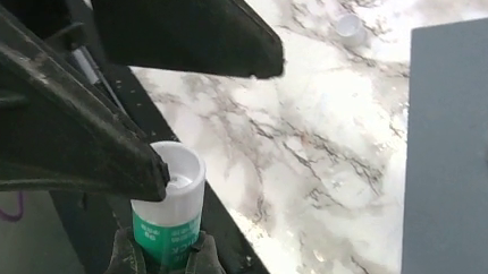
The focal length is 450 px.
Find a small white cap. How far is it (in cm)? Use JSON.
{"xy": [346, 25], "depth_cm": 36.5}
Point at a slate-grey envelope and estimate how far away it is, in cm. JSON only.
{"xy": [462, 172], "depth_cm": 31.2}
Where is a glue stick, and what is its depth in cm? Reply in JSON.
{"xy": [167, 220], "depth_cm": 11.3}
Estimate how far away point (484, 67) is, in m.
0.320
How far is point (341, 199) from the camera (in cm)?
35.2
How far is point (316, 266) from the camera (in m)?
0.350
